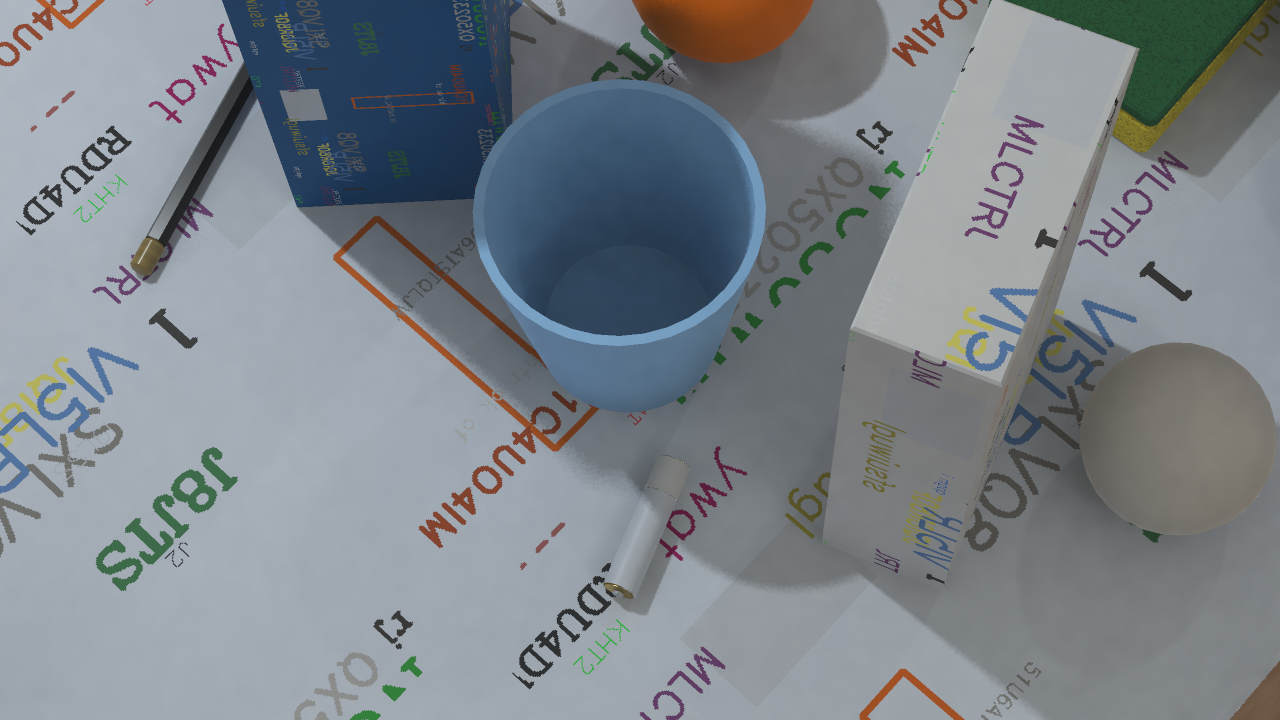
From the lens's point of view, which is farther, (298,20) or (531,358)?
(531,358)

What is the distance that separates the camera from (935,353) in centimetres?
60.5

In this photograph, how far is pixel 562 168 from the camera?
0.756 metres

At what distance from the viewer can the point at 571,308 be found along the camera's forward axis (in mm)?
795

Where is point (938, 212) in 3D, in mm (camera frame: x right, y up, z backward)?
(73, 36, -618)

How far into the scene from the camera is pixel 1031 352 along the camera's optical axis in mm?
722

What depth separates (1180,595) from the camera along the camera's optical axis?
29.92 inches

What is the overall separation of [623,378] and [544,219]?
2.39 inches

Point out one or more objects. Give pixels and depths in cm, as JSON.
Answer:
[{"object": "box", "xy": [969, 287], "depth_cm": 61.1}, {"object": "ball", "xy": [1178, 438], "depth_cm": 72.0}]

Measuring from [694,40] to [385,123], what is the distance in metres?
0.104

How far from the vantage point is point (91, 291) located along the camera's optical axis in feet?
2.644

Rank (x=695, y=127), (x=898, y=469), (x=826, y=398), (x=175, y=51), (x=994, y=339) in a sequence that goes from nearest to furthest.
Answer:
1. (x=994, y=339)
2. (x=898, y=469)
3. (x=695, y=127)
4. (x=826, y=398)
5. (x=175, y=51)

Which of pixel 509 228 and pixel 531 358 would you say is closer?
pixel 509 228

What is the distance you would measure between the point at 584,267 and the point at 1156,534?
19.5 centimetres

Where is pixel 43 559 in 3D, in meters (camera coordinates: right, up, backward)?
(-0.182, -0.061, -0.774)

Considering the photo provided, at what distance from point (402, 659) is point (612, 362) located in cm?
11.6

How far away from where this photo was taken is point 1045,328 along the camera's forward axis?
76.8 cm

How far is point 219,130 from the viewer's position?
2.684ft
